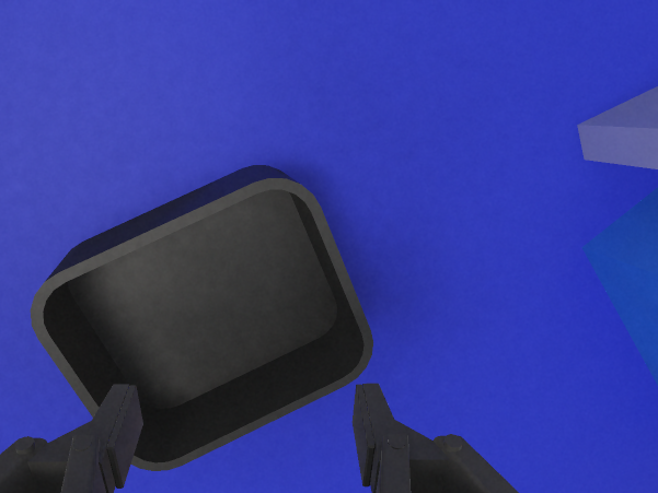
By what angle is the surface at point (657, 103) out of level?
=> ~90 deg.
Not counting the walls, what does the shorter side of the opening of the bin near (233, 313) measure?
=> ~4 inches.
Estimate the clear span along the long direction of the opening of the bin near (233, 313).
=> ~5 inches.
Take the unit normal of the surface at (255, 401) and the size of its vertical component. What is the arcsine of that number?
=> ~0 deg.
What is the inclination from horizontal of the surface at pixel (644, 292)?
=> ~90 deg.
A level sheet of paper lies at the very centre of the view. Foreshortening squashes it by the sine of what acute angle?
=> ~68 deg.
